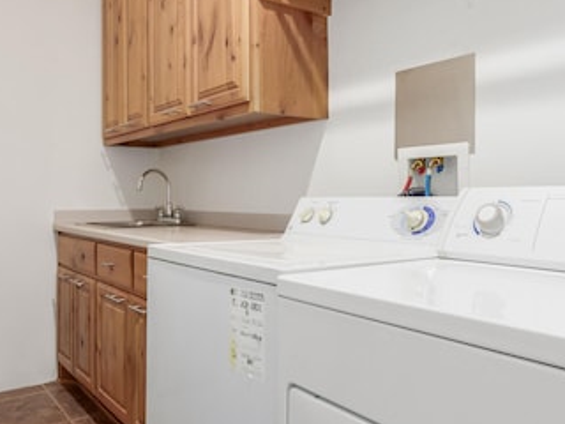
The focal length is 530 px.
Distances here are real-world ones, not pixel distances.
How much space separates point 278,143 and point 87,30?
4.89 ft

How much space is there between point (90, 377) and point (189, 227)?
84 centimetres

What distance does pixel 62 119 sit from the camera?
114 inches

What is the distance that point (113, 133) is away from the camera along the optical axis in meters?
2.87

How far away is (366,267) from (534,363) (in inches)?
20.6

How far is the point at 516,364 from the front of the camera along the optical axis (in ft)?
1.95

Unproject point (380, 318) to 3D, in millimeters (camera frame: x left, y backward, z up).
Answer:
(-137, -757, -150)

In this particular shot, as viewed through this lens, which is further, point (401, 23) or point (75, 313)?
point (75, 313)

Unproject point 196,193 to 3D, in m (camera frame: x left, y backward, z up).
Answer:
(0.47, -2.88, 0.10)

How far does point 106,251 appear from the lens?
7.14 ft

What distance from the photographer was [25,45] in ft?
9.11

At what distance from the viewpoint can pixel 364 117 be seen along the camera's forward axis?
1865mm

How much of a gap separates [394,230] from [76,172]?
2.11 metres

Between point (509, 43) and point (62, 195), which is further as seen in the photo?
point (62, 195)

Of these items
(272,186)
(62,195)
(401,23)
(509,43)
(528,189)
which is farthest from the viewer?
(62,195)

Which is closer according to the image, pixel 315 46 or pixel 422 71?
pixel 422 71

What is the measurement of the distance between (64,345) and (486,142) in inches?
90.2

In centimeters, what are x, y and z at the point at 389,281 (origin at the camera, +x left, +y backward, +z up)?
(-18, -92, -12)

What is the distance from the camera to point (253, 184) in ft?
7.92

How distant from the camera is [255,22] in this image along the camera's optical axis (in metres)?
1.81

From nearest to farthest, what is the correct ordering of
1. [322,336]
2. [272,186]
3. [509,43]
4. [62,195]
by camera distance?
1. [322,336]
2. [509,43]
3. [272,186]
4. [62,195]

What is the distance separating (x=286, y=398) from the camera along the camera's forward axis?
94cm

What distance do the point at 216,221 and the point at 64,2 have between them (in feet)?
4.96
